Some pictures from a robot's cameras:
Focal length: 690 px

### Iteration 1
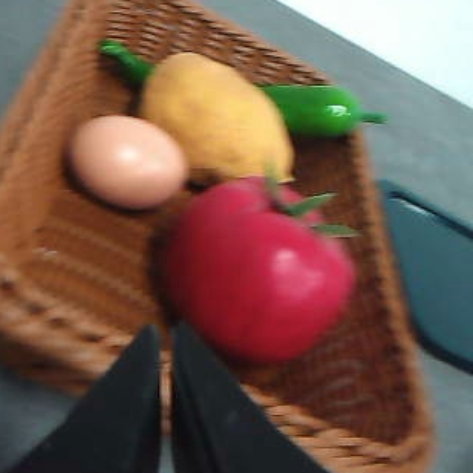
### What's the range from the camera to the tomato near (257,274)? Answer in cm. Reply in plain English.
It's 26.7 cm away.


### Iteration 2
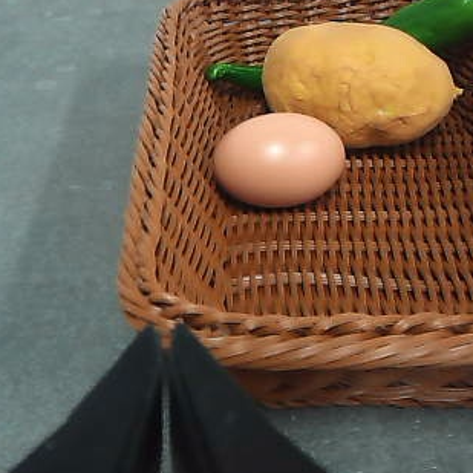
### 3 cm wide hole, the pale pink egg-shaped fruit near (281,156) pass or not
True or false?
False.


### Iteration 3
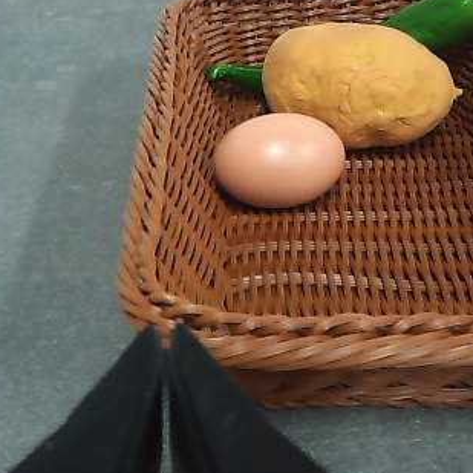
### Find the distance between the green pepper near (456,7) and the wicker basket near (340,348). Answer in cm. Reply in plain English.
Straight line: 24.7 cm.

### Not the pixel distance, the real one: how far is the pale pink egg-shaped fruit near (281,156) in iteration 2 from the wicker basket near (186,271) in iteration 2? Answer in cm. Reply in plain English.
About 7.9 cm apart.

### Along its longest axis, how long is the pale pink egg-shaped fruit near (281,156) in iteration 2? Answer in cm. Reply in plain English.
About 6.0 cm, I think.

